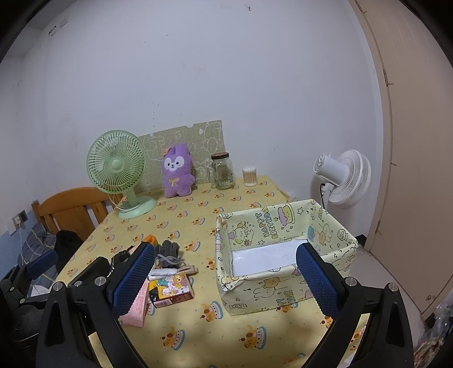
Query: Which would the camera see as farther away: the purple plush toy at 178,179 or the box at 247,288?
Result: the purple plush toy
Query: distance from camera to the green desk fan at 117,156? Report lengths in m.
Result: approximately 0.471 m
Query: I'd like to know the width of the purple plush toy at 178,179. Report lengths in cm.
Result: approximately 11.9 cm
